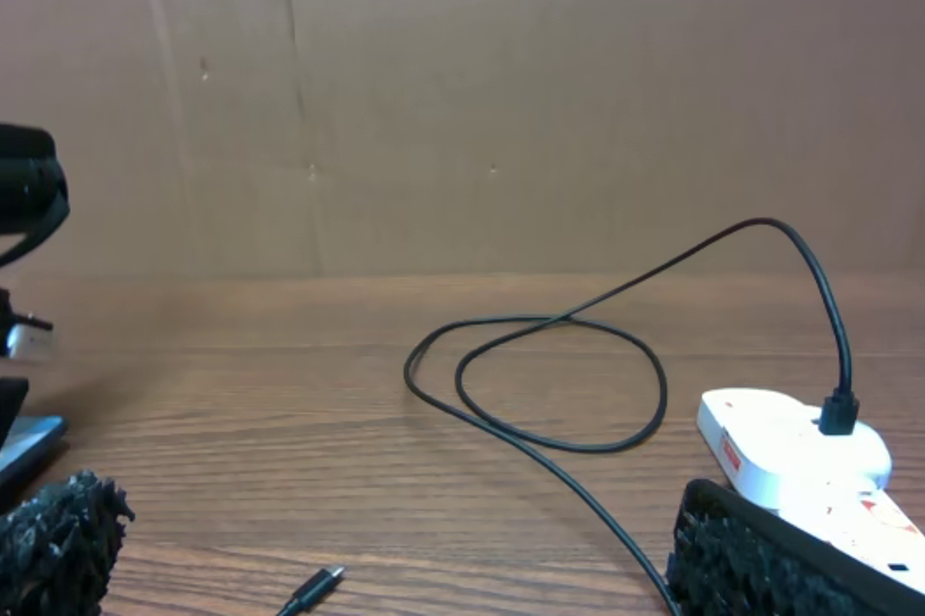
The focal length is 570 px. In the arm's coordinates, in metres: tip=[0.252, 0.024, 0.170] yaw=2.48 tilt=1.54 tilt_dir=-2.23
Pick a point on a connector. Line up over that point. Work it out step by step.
Connector: pixel (841, 404)
Where the gripper would land: below the picture
Error right in the picture ≈ 0.208 m
Error up in the picture ≈ 0.157 m
Picture right, in the arm's axes = (cos(yaw), sin(yaw)) = (cos(2.48), sin(2.48)) = (-0.789, 0.614)
Picture up, in the arm's axes = (-sin(yaw), cos(yaw)) = (-0.614, -0.789)
Move = error right × picture right + error up × picture up = 0.208 × (-0.789, 0.614) + 0.157 × (-0.614, -0.789) = (-0.261, 0.004) m
Goal = tip + move = (0.252, 0.024) + (-0.261, 0.004) = (-0.009, 0.028) m
Distance to move = √((-0.261)² + 0.004²) = 0.261 m
Lined up already (within 0.02 m)? 0.261 ≥ 0.02, so no
